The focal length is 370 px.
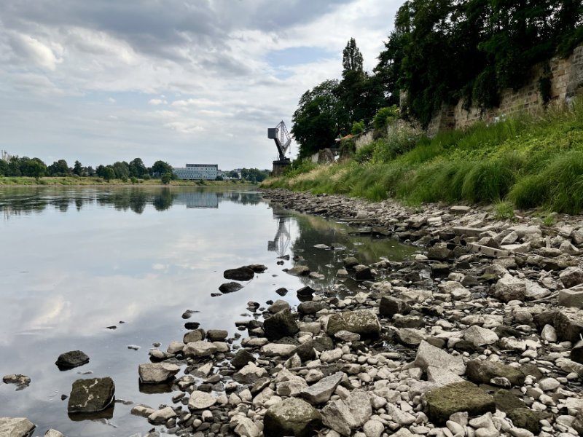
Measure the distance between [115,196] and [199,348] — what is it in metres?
33.3

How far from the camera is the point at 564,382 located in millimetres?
2238

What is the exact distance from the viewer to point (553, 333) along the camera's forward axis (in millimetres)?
2775

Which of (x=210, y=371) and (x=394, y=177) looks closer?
(x=210, y=371)

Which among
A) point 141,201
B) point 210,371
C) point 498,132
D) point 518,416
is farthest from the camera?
point 141,201

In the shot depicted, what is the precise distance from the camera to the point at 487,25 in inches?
662

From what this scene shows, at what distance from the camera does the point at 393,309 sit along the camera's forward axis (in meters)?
3.62

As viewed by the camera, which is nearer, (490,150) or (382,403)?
(382,403)

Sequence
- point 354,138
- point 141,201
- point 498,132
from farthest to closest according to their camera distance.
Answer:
point 354,138 > point 141,201 > point 498,132

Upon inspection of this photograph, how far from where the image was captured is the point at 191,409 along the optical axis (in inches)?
90.7

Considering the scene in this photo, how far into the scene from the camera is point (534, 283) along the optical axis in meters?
3.84

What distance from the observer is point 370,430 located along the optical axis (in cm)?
195

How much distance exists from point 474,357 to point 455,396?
0.71 meters

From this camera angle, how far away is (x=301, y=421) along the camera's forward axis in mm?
1999

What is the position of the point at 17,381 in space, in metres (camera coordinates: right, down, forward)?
(-1.97, 1.17, 2.68)

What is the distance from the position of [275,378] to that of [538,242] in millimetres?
4672

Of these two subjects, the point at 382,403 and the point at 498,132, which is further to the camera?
the point at 498,132

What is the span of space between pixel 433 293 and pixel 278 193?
93.9 ft

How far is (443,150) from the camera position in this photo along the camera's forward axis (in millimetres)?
15758

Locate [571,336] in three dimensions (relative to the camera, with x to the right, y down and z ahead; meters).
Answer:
(1.97, 0.83, 2.63)

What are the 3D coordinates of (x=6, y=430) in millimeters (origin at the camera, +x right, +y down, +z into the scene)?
(-1544, 1146, 2023)

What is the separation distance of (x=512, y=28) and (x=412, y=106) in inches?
302

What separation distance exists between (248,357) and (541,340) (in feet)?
7.22
